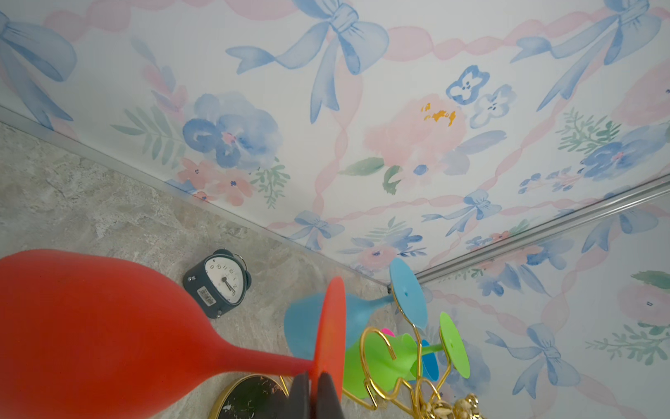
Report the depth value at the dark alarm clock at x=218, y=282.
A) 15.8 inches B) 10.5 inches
A)
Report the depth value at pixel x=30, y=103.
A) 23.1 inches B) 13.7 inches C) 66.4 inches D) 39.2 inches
B)
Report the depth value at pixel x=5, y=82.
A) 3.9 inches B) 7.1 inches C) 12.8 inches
C)
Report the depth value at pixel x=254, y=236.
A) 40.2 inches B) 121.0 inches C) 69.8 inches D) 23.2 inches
D)
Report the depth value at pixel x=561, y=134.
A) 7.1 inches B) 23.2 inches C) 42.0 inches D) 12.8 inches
B)
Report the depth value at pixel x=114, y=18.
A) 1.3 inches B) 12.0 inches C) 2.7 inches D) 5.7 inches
B)
